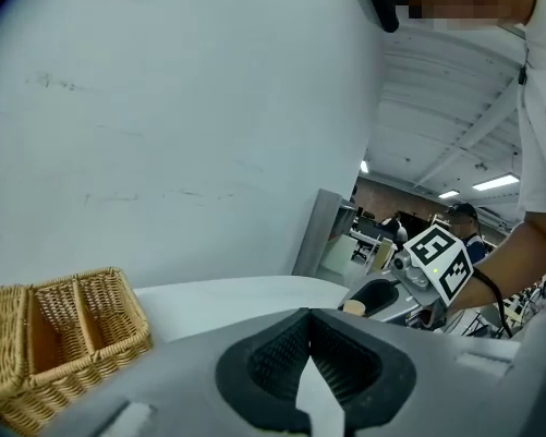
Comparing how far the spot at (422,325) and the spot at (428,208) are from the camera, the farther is the spot at (428,208).
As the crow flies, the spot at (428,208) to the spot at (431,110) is 3.39 m.
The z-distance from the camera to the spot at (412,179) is 3.59 m.
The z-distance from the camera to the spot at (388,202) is 4.04 m.
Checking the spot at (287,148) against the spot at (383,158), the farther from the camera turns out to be the spot at (383,158).
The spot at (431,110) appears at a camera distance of 1.37 m.
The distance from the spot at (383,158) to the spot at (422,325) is 4.59 m.
